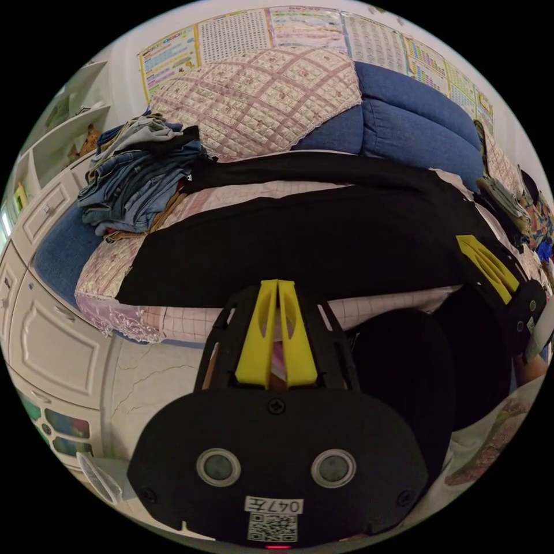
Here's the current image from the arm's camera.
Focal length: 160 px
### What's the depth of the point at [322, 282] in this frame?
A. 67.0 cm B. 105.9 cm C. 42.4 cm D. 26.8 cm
D

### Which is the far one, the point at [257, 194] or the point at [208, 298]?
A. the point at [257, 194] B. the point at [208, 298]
A

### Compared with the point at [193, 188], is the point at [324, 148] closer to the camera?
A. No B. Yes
A

